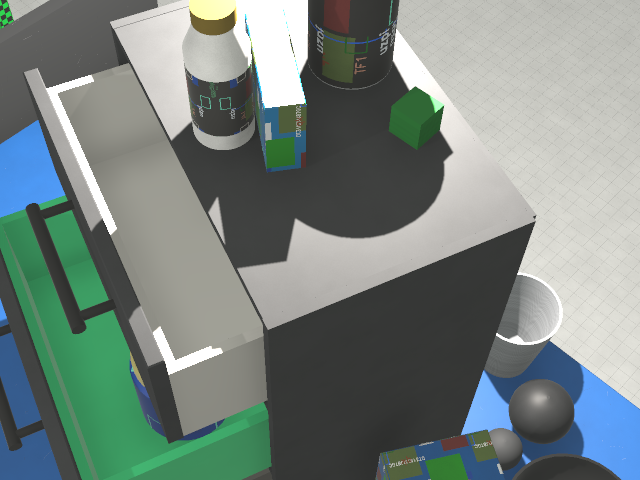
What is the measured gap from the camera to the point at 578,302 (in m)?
2.130

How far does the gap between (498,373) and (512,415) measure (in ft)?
0.226

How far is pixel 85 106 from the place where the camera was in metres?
0.787

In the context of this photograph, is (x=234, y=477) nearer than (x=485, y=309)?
No

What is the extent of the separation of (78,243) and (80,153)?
21.2 cm

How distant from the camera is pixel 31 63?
1176mm

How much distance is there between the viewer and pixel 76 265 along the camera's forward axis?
944 mm

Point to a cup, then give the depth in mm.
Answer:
[524,324], 1051 mm

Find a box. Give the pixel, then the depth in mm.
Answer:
(277, 91), 631 mm

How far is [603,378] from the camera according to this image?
202.3 centimetres

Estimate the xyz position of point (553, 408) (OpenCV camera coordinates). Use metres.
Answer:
(0.234, 0.169, 0.953)

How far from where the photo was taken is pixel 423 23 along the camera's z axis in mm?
2638

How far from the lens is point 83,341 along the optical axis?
2.937 ft

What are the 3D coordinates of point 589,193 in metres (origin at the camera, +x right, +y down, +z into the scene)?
(0.655, -0.113, 2.308)

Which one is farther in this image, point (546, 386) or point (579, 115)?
point (579, 115)

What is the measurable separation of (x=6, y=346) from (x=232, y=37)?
1.913ft

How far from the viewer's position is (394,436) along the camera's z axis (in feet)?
2.858

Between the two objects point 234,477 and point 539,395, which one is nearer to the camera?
point 234,477

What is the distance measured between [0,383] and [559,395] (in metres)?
0.538
